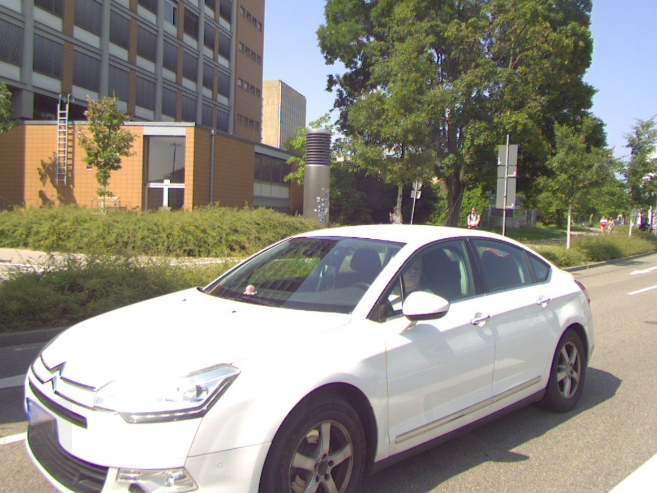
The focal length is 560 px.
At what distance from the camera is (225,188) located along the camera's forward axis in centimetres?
2727

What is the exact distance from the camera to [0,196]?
2574 centimetres

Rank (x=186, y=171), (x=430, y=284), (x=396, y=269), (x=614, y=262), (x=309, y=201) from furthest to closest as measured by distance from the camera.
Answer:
(x=186, y=171), (x=614, y=262), (x=309, y=201), (x=430, y=284), (x=396, y=269)

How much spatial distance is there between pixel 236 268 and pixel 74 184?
23940 millimetres

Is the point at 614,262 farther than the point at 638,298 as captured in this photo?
Yes

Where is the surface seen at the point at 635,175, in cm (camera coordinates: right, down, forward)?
(1566, -355, 3063)

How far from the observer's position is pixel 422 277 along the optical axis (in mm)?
4061

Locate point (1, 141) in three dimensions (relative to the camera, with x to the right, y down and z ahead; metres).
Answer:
(-15.91, -4.90, 25.65)

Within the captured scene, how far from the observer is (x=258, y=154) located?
1223 inches

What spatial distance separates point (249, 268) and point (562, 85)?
31.0m

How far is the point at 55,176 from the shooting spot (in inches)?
998

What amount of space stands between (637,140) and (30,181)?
102 feet

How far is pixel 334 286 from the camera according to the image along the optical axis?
4912 mm

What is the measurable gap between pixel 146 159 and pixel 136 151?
59cm

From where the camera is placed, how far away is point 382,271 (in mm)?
3363

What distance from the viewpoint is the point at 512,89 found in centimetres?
3065

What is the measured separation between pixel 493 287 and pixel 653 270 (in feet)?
56.9

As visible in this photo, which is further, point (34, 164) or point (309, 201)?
point (34, 164)

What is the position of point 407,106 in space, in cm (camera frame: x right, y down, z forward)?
(178, -312, 1304)

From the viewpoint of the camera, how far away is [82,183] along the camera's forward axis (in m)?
25.1

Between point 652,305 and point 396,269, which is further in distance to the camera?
point 652,305

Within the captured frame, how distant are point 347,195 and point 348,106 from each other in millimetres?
27083

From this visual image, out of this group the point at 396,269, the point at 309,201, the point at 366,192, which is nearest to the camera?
the point at 396,269
